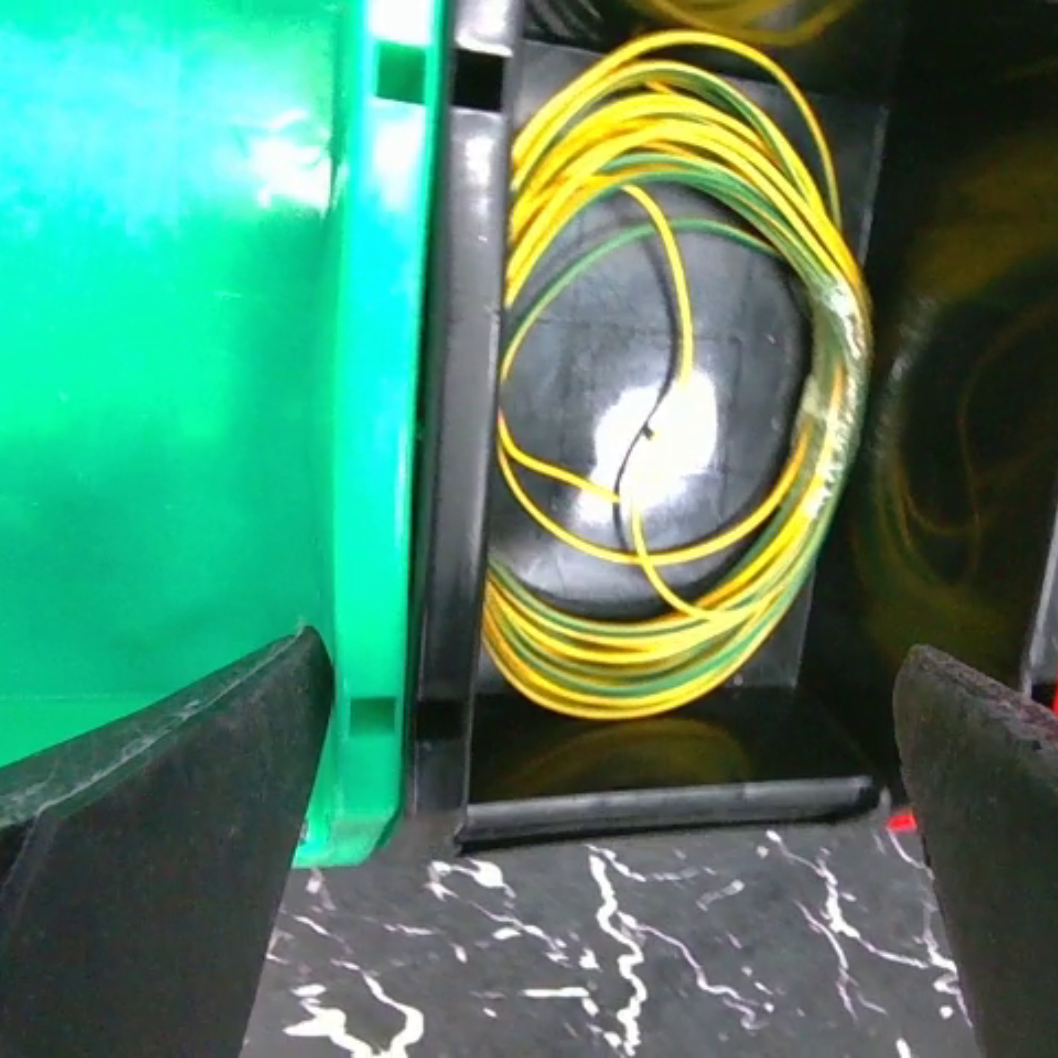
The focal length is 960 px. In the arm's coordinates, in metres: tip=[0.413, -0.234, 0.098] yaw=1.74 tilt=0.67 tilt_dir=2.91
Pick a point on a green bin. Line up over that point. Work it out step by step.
Green bin: at (69, 203)
Going straight down, the gripper lands at: (510, 531)
Offset right in the picture ≈ -0.082 m
Offset up in the picture ≈ 0.070 m
Picture right, in the arm's axes = (cos(yaw), sin(yaw)) = (cos(1.74), sin(1.74)) = (-0.168, 0.986)
Picture up, in the arm's axes = (-sin(yaw), cos(yaw)) = (-0.986, -0.168)
Move = offset right · picture right + offset up · picture up = -0.082 · (-0.168, 0.986) + 0.070 · (-0.986, -0.168) = (-0.055, -0.093) m
Target = tip + move = (0.413, -0.234) + (-0.055, -0.093) = (0.358, -0.327) m
Distance to move = √((-0.055)² + (-0.093)²) = 0.108 m
Lined up before moving (within 0.02 m)? 0.108 ≥ 0.02, so no
